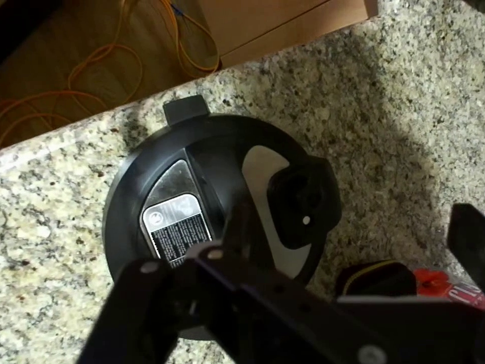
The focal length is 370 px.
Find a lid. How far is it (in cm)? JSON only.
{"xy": [225, 167], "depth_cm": 30.4}
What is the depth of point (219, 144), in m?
0.309
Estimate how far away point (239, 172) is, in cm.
30.9
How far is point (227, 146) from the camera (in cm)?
31.2
